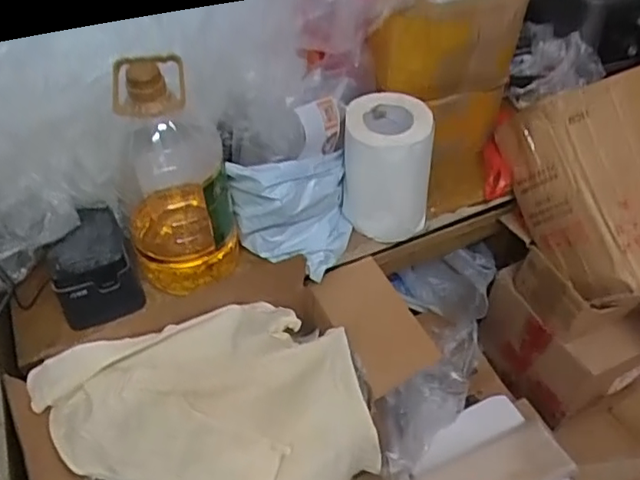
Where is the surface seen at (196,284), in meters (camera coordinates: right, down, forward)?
(-0.187, 0.067, 0.896)

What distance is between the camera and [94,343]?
32.25 inches

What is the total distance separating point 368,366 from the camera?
1.24m

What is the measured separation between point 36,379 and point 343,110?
1.840ft

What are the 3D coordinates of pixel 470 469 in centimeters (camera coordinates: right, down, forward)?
(27.4, 42.0, 107.9)

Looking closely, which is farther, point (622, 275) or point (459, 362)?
point (459, 362)

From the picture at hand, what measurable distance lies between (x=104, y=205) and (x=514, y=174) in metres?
0.66

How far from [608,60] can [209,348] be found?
32.45 inches

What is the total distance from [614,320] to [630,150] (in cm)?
28.0

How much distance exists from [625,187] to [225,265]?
2.123ft

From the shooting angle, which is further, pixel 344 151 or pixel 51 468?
pixel 344 151

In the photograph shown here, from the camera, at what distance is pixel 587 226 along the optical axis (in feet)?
3.07

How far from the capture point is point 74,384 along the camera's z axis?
0.80 m

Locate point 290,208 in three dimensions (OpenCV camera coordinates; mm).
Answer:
(-43, -47, 869)

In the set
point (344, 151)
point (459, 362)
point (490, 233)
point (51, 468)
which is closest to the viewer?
point (51, 468)

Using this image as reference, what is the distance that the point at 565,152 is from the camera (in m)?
0.91

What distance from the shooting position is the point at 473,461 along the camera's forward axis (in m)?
1.09

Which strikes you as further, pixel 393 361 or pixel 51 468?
pixel 393 361

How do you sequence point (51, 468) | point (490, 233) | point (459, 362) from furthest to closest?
point (459, 362) > point (490, 233) > point (51, 468)

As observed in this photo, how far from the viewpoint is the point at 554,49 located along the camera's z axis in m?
0.99

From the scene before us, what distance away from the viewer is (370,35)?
0.83 meters

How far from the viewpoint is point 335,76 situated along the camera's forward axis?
0.89m

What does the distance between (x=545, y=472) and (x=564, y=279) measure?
39.1 cm
